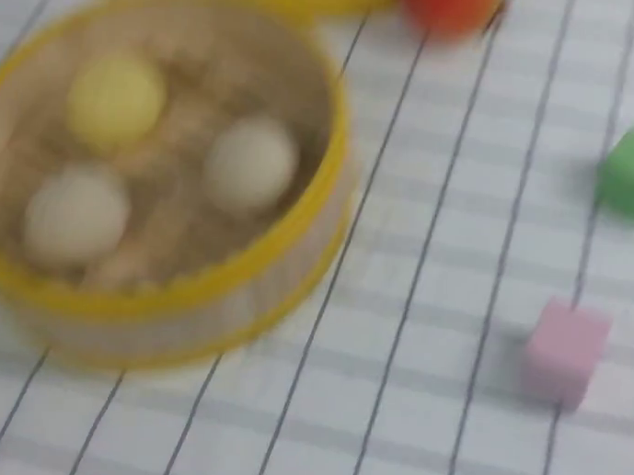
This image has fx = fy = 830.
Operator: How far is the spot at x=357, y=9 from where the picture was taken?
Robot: Around 64.4 cm.
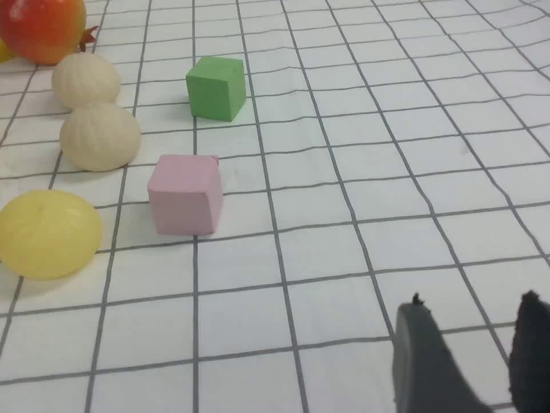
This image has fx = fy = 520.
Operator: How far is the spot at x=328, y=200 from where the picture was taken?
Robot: Around 32.7 cm.
